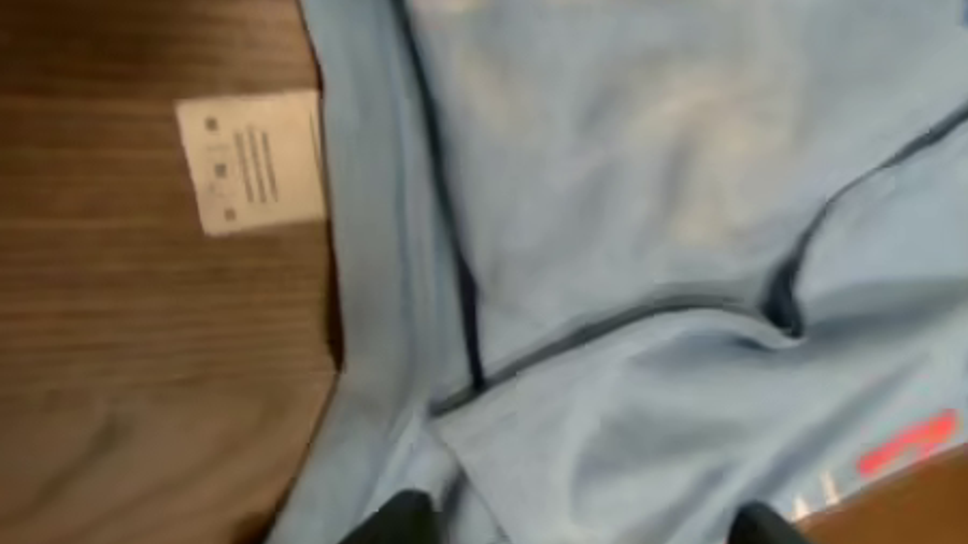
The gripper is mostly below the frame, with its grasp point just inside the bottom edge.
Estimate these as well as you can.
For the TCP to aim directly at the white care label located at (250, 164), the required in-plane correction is 0.063m to the left and 0.034m up.
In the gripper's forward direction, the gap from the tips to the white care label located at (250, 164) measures 0.057m.
